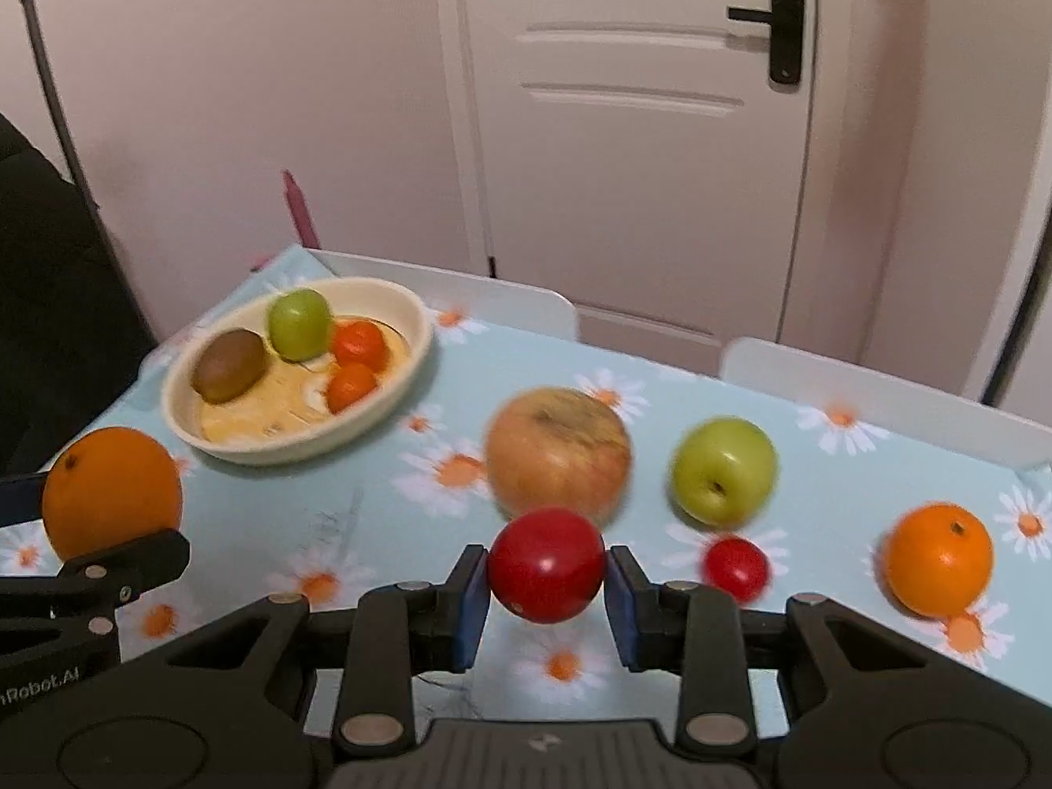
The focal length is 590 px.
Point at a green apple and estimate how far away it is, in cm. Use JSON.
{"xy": [724, 467], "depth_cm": 26.4}
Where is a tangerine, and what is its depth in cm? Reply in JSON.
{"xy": [938, 552], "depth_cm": 21.9}
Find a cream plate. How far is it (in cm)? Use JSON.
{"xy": [387, 303], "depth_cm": 43.7}
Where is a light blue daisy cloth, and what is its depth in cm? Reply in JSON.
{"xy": [392, 506], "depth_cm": 31.5}
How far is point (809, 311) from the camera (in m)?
1.196
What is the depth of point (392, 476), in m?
0.332
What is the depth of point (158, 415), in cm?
38.2
